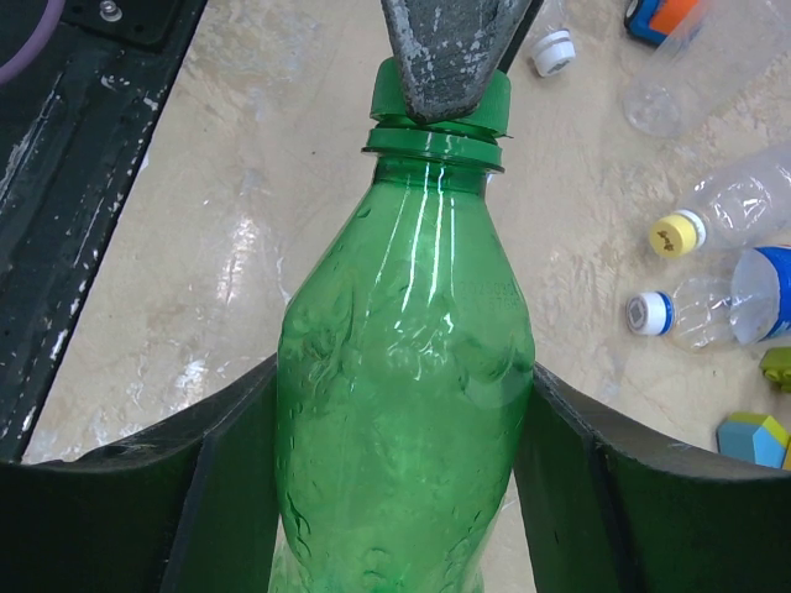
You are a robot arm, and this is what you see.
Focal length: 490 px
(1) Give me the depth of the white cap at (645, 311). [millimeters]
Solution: 330 millimeters.
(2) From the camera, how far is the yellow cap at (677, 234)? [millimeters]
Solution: 329 millimeters.
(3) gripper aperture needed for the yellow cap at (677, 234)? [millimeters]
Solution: 31 millimeters.
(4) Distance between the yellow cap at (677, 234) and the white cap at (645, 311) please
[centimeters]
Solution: 5.8 centimeters.
